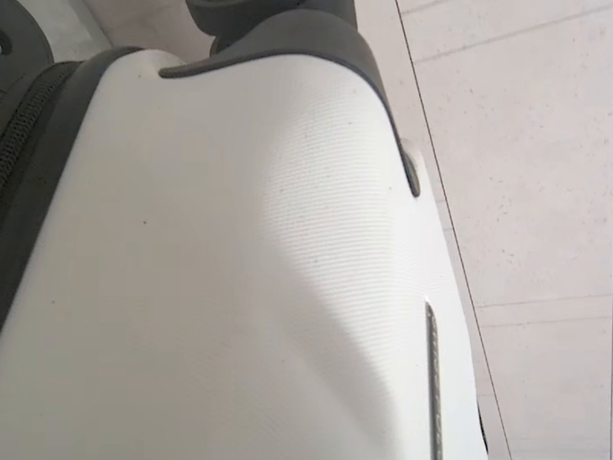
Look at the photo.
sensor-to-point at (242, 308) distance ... 11 cm
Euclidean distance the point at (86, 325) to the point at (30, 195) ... 5 cm
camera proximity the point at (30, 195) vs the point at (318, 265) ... the point at (318, 265)
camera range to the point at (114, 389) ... 10 cm
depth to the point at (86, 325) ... 11 cm
